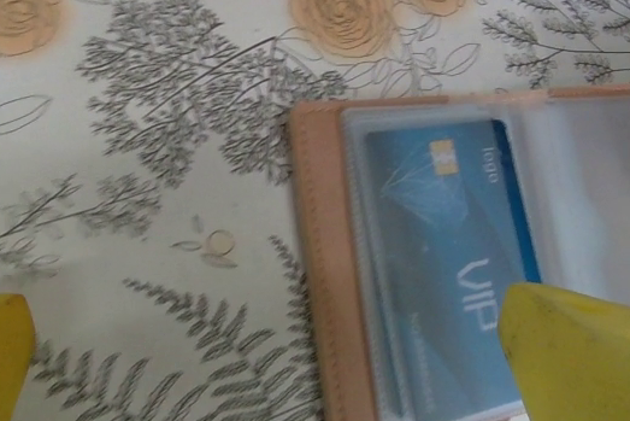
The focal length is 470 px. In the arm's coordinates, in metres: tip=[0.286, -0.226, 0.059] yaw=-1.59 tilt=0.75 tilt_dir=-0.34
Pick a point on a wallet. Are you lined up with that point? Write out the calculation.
Wallet: pixel (437, 200)
Where the gripper would land, going straight down: (221, 297)
Error right in the image ≈ 0.065 m
Error up in the image ≈ 0.028 m
Image right, in the arm's axes = (cos(yaw), sin(yaw)) = (cos(-1.59), sin(-1.59)) = (-0.019, -1.000)
Image up, in the arm's axes = (-sin(yaw), cos(yaw)) = (1.000, -0.019)
Move = error right × image right + error up × image up = 0.065 × (-0.019, -1.000) + 0.028 × (1.000, -0.019) = (0.027, -0.066) m
New position = tip + move = (0.286, -0.226) + (0.027, -0.066) = (0.313, -0.292) m
Length of the move = √(0.027² + (-0.066)²) = 0.071 m
Lined up (within 0.02 m)? 0.071 ≥ 0.02, so no
